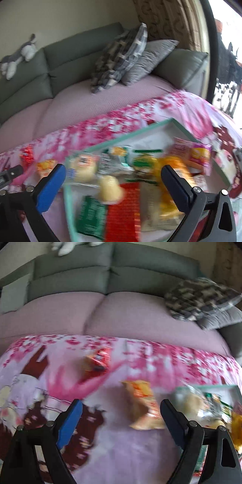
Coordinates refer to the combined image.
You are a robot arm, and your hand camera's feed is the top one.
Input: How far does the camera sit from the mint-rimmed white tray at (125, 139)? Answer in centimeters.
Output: Looks like 27.0 cm.
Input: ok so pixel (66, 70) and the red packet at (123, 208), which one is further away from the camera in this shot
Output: Pixel (66, 70) is deeper.
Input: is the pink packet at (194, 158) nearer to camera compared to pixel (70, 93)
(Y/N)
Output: Y
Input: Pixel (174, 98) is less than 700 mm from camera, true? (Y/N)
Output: Y
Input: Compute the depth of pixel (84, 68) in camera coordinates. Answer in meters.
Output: Around 0.824 m.
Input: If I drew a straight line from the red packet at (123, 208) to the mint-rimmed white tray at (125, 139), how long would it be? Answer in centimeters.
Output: That's roughly 15.8 cm.
